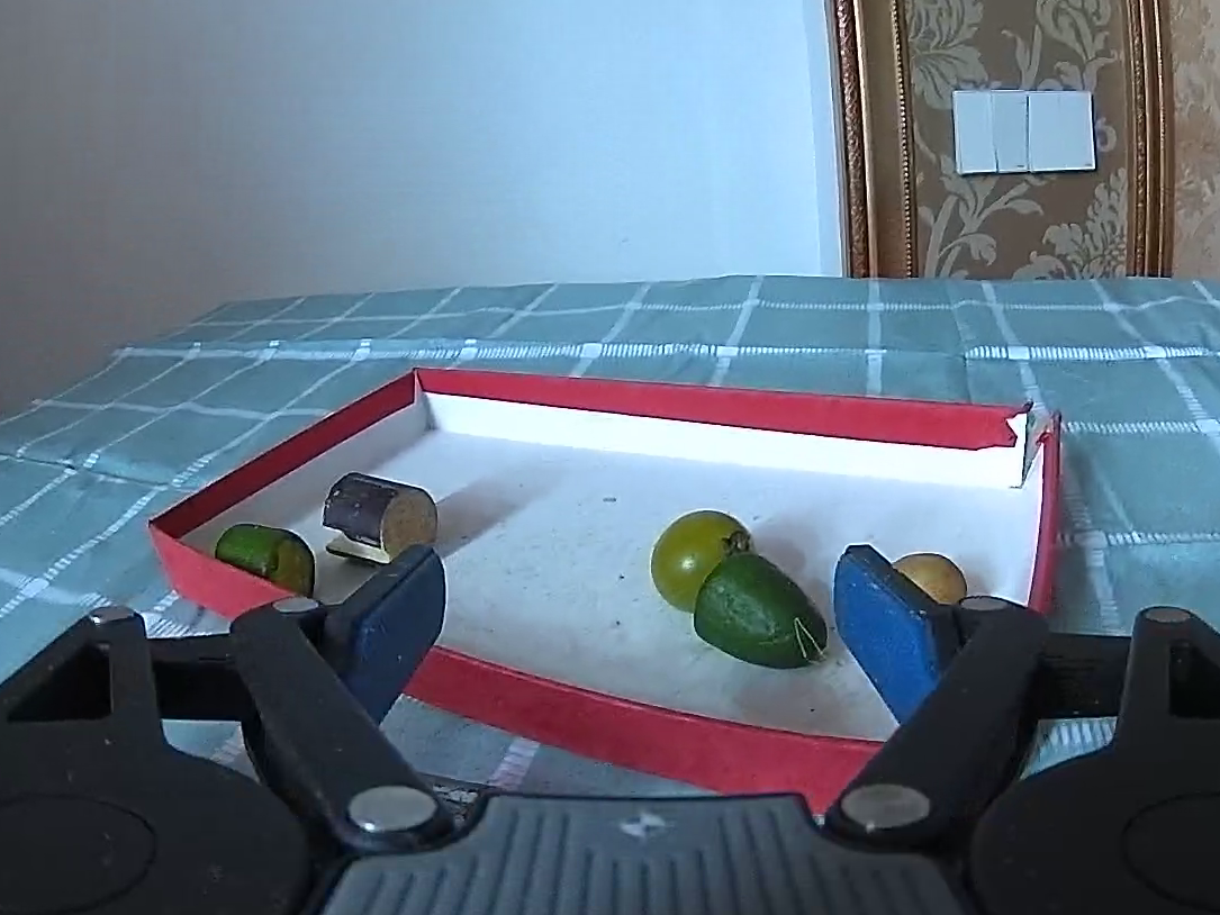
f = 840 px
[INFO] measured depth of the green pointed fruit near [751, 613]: 23.6 cm
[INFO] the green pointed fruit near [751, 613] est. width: 2.8 cm
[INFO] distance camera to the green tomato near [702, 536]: 26.3 cm
